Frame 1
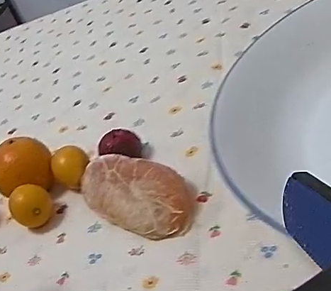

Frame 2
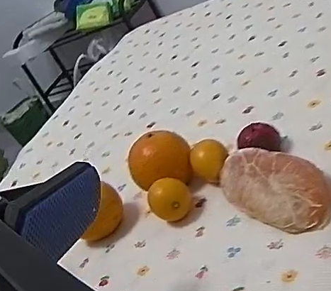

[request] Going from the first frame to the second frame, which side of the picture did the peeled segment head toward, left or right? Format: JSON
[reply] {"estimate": "right"}
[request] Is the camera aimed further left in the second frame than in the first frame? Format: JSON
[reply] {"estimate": "yes"}
